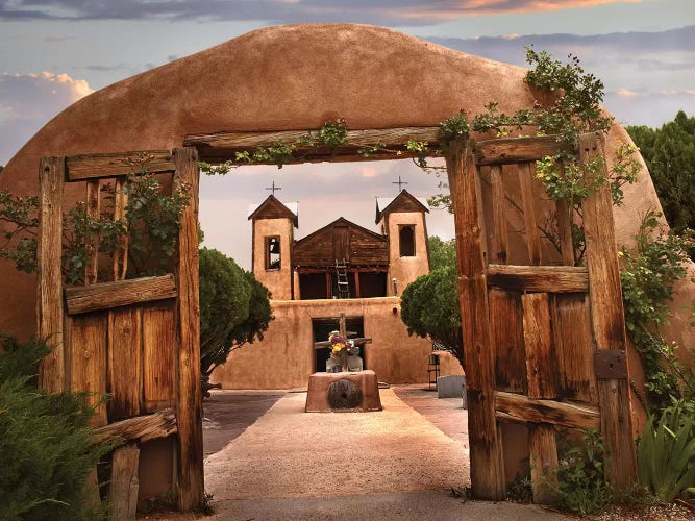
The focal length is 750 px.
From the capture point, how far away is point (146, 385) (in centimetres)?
609

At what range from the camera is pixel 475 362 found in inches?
248

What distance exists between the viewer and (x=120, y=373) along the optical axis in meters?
6.02

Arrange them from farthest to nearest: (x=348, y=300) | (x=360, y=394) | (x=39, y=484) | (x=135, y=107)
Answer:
(x=348, y=300) → (x=360, y=394) → (x=135, y=107) → (x=39, y=484)

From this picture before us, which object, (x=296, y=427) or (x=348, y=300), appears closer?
(x=296, y=427)

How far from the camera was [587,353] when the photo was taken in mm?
6057

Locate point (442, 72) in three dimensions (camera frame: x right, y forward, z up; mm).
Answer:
(881, 6969, 1746)

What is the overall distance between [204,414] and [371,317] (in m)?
11.4

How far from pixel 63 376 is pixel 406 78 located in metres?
3.91

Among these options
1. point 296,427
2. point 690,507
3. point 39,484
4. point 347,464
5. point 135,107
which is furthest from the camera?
point 296,427

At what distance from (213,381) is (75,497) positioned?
24.8 meters

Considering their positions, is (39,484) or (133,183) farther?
(133,183)

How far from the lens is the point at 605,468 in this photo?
5.88 m

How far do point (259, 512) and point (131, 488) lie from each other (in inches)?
44.8

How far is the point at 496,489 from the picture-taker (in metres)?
6.20

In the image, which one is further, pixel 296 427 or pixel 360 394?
pixel 360 394

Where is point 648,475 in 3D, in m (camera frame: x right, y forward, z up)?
(2.40, 5.96, -1.72)

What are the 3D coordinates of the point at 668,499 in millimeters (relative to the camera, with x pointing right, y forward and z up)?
(2513, 5854, -1873)

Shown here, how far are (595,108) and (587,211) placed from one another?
1.13 metres

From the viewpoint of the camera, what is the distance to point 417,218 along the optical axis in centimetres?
3296

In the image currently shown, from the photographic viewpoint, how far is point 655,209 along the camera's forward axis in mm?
7005

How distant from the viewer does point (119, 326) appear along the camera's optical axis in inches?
238

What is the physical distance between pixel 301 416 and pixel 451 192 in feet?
34.5
